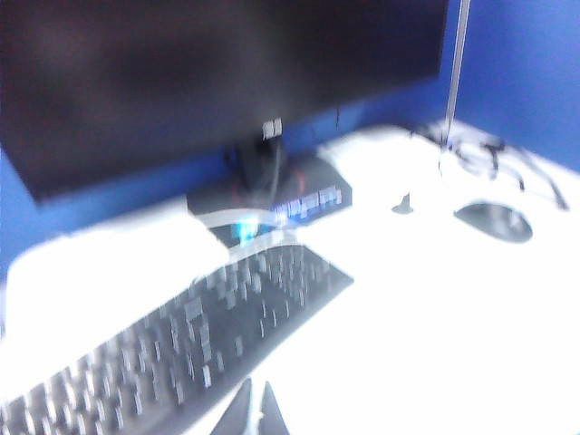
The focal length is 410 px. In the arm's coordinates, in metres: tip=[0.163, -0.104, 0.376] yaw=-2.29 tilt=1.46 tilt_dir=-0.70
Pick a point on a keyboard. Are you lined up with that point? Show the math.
Keyboard: pixel (182, 344)
Where the gripper would land if lowered vertically: below the image
Error right in the image ≈ -0.154 m
Error up in the image ≈ 0.223 m
Image right, in the arm's axes = (cos(yaw), sin(yaw)) = (cos(-2.29), sin(-2.29)) = (-0.659, -0.752)
Image up, in the arm's axes = (-sin(yaw), cos(yaw)) = (0.752, -0.659)
Move = error right * image right + error up * image up = -0.154 * (-0.659, -0.752) + 0.223 * (0.752, -0.659) = (0.269, -0.031) m
Target = tip + move = (0.163, -0.104) + (0.269, -0.031) = (0.432, -0.135) m
Distance to move = sqrt(0.269^2 + (-0.031)^2) = 0.271 m
Lined up (within 0.02 m)? 0.271 >= 0.02, so no
